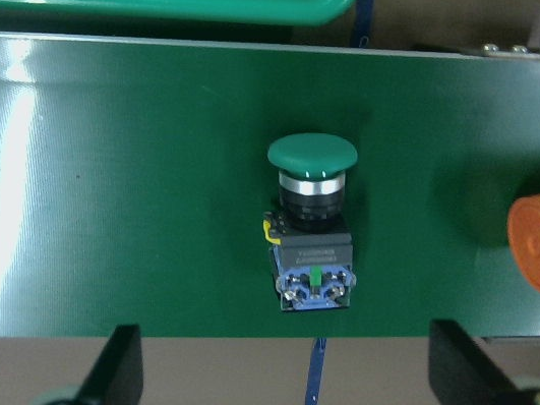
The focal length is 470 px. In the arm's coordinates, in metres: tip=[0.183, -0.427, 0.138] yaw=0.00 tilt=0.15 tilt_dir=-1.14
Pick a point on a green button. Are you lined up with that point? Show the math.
Green button: pixel (309, 156)
Going straight down, the gripper lands at: (265, 256)
Gap right in the picture ≈ 0.020 m
Gap up in the picture ≈ 0.047 m
Picture right, in the arm's axes = (cos(yaw), sin(yaw)) = (cos(0.00), sin(0.00)) = (1.000, 0.000)
Picture up, in the arm's axes = (-sin(yaw), cos(yaw)) = (0.000, 1.000)
Move = gap right × picture right + gap up × picture up = 0.020 × (1.000, 0.000) + 0.047 × (0.000, 1.000) = (0.020, 0.047) m
New position = tip + move = (0.183, -0.427) + (0.020, 0.047) = (0.203, -0.380) m
Distance to move = √(0.020² + 0.047²) = 0.051 m
Lined up (within 0.02 m)? 0.051 ≥ 0.02, so no
